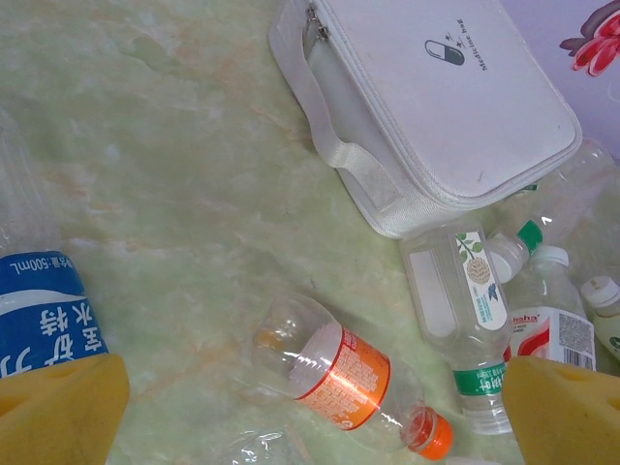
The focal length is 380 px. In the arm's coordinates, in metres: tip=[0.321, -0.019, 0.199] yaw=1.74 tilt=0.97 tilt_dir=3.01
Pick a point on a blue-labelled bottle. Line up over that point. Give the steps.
Blue-labelled bottle: pixel (39, 300)
Where the gripper would land: (204, 373)
Offset right in the image ≈ -0.090 m
Offset up in the image ≈ 0.029 m
Image right, in the arm's axes = (cos(yaw), sin(yaw)) = (cos(1.74), sin(1.74)) = (-0.168, 0.986)
Image up, in the arm's axes = (-sin(yaw), cos(yaw)) = (-0.986, -0.168)
Move = offset right × image right + offset up × image up = -0.090 × (-0.168, 0.986) + 0.029 × (-0.986, -0.168) = (-0.013, -0.094) m
Goal = tip + move = (0.321, -0.019) + (-0.013, -0.094) = (0.308, -0.113) m
Distance to move = √((-0.013)² + (-0.094)²) = 0.095 m
Lined up before moving (within 0.02 m)? 0.095 ≥ 0.02, so no
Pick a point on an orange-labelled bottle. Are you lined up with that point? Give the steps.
Orange-labelled bottle: pixel (339, 372)
Where the gripper would land: (204, 373)
Offset right in the image ≈ 0.070 m
Offset up in the image ≈ 0.001 m
Image right, in the arm's axes = (cos(yaw), sin(yaw)) = (cos(1.74), sin(1.74)) = (-0.168, 0.986)
Image up, in the arm's axes = (-sin(yaw), cos(yaw)) = (-0.986, -0.168)
Move = offset right × image right + offset up × image up = 0.070 × (-0.168, 0.986) + 0.001 × (-0.986, -0.168) = (-0.013, 0.069) m
Goal = tip + move = (0.321, -0.019) + (-0.013, 0.069) = (0.308, 0.050) m
Distance to move = √((-0.013)² + 0.069²) = 0.070 m
Lined up (within 0.02 m)? 0.070 ≥ 0.02, so no
